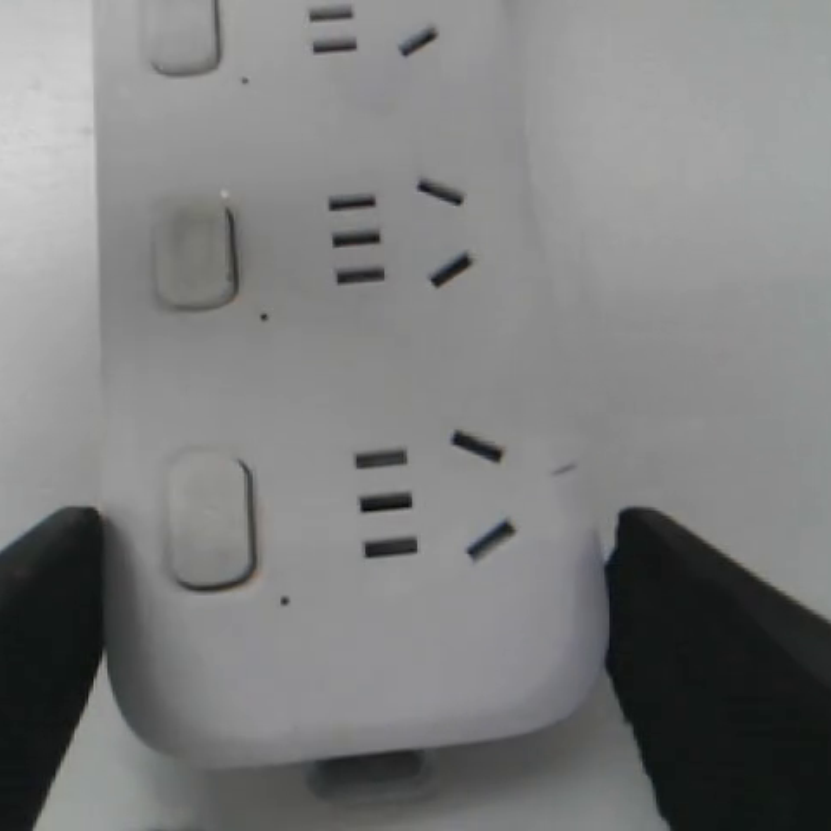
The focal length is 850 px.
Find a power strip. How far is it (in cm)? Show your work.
Location: (354, 563)
Endpoints: (105, 384), (560, 373)
Span in pixels = √((560 - 105)² + (384 - 373)²) = 455 px
Real span ≈ 6.4 cm
Depth = focal length × real span / span in pixels = 850 × 6.4 / 455 = 12.0 cm
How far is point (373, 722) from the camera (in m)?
0.11
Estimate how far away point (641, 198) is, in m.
0.17
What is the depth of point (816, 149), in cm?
16.8
